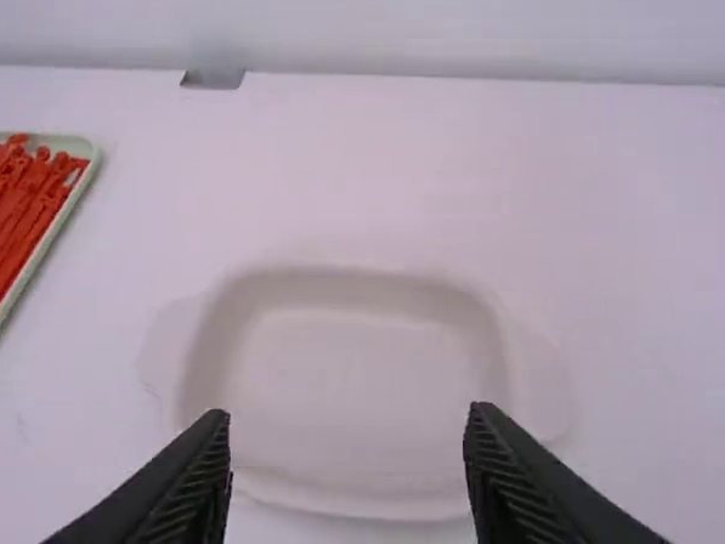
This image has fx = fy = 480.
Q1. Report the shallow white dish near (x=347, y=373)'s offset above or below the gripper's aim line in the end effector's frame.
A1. down: 0.126 m

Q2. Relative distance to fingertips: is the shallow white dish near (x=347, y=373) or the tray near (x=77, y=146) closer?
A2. the shallow white dish

